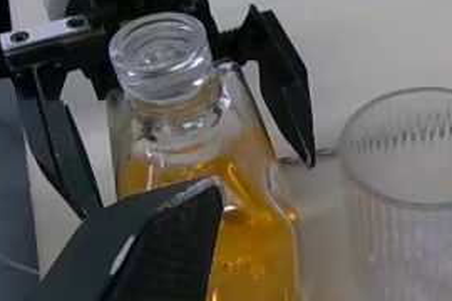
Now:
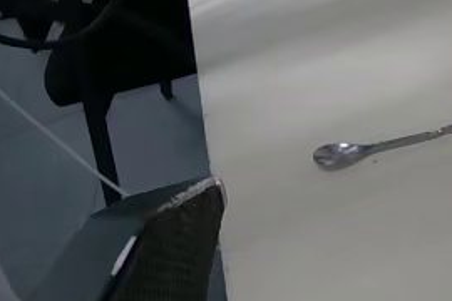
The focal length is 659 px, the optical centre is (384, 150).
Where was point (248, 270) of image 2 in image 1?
hidden
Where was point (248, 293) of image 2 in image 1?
out of view
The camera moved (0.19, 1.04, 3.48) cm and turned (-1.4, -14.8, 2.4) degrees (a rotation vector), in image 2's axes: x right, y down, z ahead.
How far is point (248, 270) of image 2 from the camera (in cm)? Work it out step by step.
In image 1: hidden, so can't triangulate
Depth ≈ 30.3 cm
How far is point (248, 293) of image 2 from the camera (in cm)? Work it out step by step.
In image 1: out of view, so can't triangulate
Depth ≈ 29.4 cm
